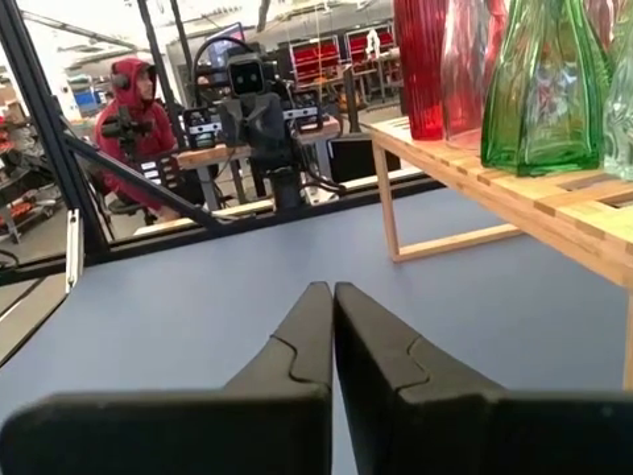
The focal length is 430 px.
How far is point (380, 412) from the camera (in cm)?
6.9
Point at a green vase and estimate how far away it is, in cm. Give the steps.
Pixel: (543, 127)
Endpoints: (492, 81), (605, 94)
Size in the image = sqrt((605 - 492)^2 + (94 - 81)^2) = 114 px
Actual size: about 5.2 cm
Distance from the camera = focal length * actual size / size in the image = 430 * 5.2 / 114 = 19.6 cm
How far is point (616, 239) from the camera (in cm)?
14.3
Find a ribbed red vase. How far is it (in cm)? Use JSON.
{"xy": [423, 91], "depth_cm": 31.7}
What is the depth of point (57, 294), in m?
0.633
